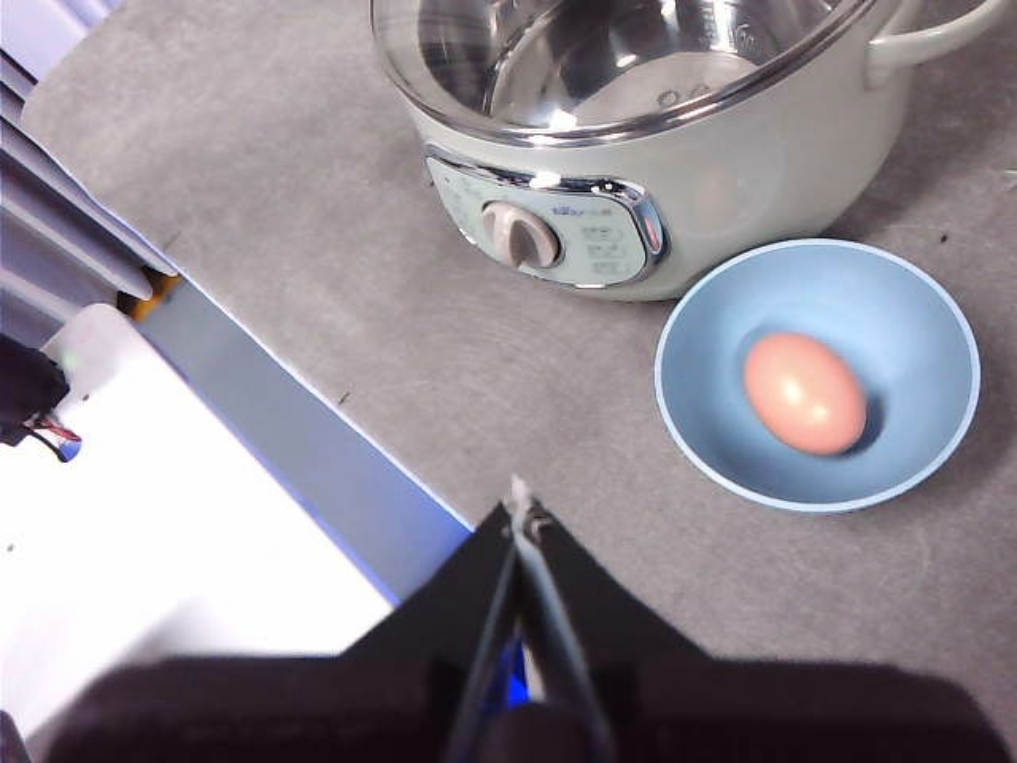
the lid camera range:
43.6cm
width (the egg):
5.9cm
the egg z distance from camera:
30.5cm
